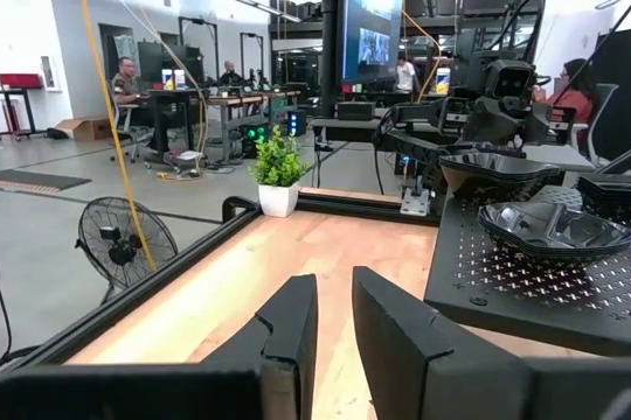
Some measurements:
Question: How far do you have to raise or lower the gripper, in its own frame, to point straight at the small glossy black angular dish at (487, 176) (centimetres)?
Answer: down: 3.7

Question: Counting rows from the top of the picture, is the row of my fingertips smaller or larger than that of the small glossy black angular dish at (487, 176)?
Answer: larger

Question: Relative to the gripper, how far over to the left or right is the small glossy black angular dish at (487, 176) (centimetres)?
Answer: right: 17.9

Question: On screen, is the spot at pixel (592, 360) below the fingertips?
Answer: yes

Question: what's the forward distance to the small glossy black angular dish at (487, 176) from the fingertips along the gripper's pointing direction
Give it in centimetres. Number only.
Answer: 26.7

